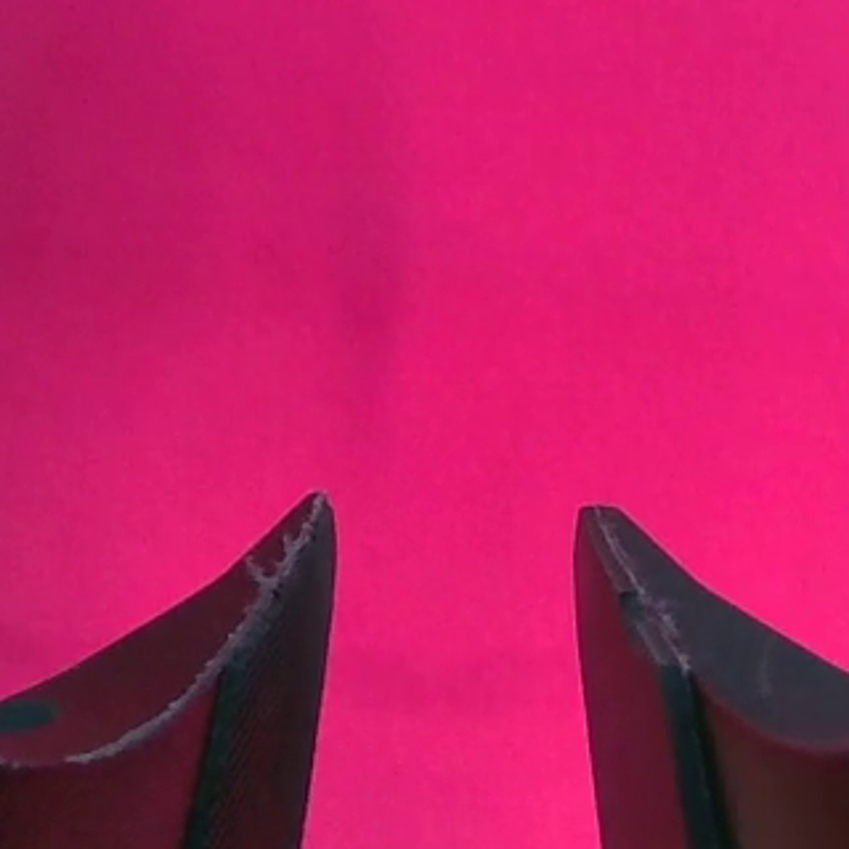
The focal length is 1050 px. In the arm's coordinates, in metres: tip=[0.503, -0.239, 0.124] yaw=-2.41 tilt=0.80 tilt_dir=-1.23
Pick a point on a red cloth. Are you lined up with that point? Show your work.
Red cloth: at (444, 179)
Spot straight below the gripper: (305, 412)
Gap right in the picture ≈ 0.033 m
Gap up in the picture ≈ 0.055 m
Picture right, in the arm's axes = (cos(yaw), sin(yaw)) = (cos(-2.41), sin(-2.41)) = (-0.744, -0.668)
Picture up, in the arm's axes = (-sin(yaw), cos(yaw)) = (0.668, -0.744)
Move = gap right · picture right + gap up · picture up = 0.033 · (-0.744, -0.668) + 0.055 · (0.668, -0.744) = (0.012, -0.063) m
New position = tip + move = (0.503, -0.239) + (0.012, -0.063) = (0.515, -0.302) m
Distance to move = √(0.012² + (-0.063)²) = 0.064 m
Lined up (within 0.02 m)? 0.064 ≥ 0.02, so no
